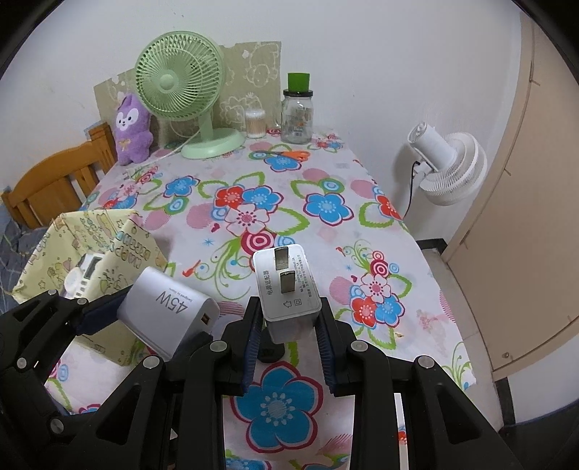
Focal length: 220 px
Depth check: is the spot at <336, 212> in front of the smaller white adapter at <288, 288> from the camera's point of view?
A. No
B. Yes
A
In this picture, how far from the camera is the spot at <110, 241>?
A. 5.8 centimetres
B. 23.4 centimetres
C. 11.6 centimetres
B
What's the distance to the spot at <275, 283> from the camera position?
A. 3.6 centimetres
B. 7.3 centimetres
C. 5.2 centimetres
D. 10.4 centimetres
D
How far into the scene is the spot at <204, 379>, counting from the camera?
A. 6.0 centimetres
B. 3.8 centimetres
A
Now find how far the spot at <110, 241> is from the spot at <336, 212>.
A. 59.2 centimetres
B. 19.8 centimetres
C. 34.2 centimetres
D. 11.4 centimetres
C
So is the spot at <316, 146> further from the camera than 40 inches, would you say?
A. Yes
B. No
B
